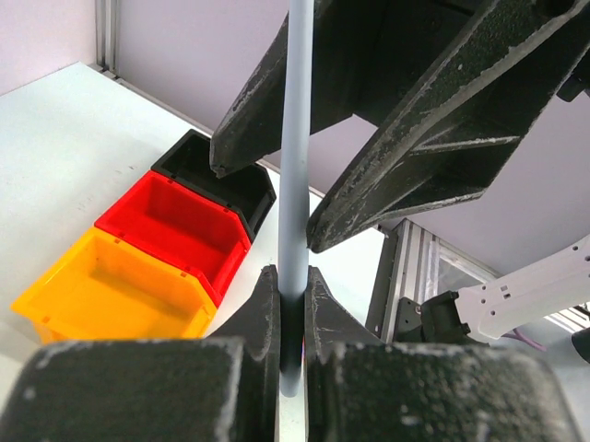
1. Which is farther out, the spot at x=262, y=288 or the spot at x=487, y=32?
spot at x=262, y=288
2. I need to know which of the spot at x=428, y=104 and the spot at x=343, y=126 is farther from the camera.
spot at x=343, y=126
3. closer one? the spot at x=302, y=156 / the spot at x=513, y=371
spot at x=513, y=371
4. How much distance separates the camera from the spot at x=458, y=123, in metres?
0.11
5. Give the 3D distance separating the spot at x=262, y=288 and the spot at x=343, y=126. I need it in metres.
0.63
